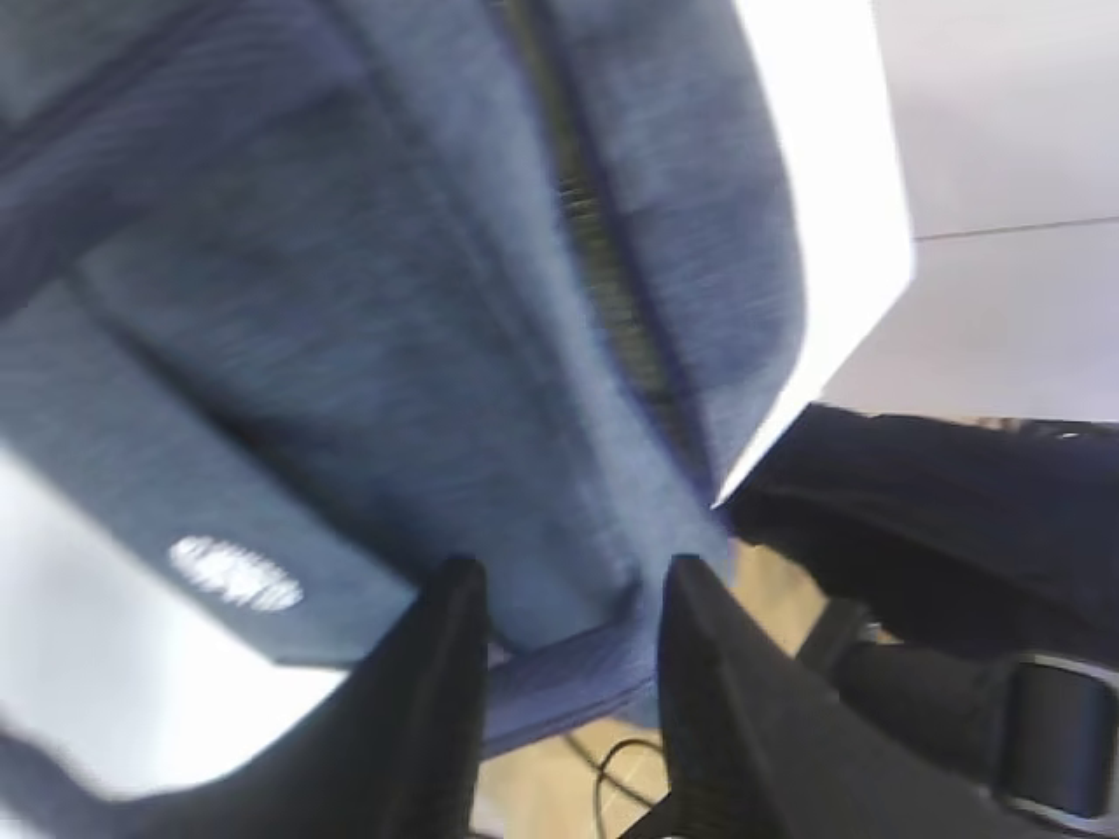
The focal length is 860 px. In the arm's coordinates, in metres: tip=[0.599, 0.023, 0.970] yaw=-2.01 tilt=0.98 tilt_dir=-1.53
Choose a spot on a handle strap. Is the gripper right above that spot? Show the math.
Handle strap: pixel (560, 673)
Spot straight below the gripper: (8, 527)
Gap right in the image ~ 0.008 m
Gap up in the image ~ -0.007 m
Image right, in the arm's axes = (cos(yaw), sin(yaw)) = (cos(-2.01), sin(-2.01)) = (-0.425, -0.905)
Image up, in the arm's axes = (-sin(yaw), cos(yaw)) = (0.905, -0.425)
Move = gap right * image right + gap up * image up = 0.008 * (-0.425, -0.905) + (-0.007) * (0.905, -0.425) = (-0.010, -0.004) m
Target = tip + move = (0.599, 0.023) + (-0.010, -0.004) = (0.589, 0.019) m
Length of the move = sqrt((-0.010)**2 + (-0.004)**2) = 0.011 m
Lined up (within 0.02 m)? 0.011 < 0.02, so yes
